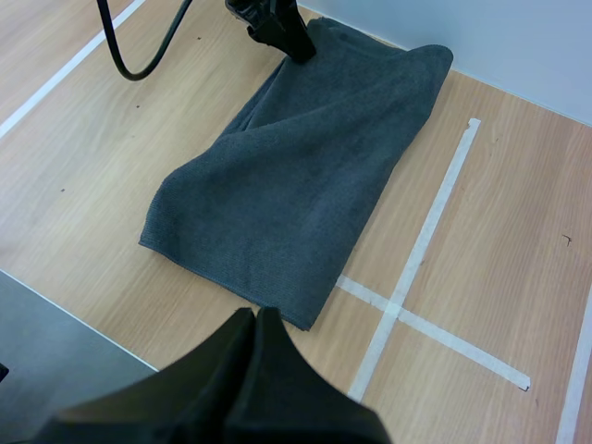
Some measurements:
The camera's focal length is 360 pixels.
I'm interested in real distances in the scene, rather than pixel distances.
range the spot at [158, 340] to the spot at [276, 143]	21.6 cm.
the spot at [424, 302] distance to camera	32.7 cm.
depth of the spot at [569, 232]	35.8 cm.
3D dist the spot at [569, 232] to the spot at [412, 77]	23.1 cm.
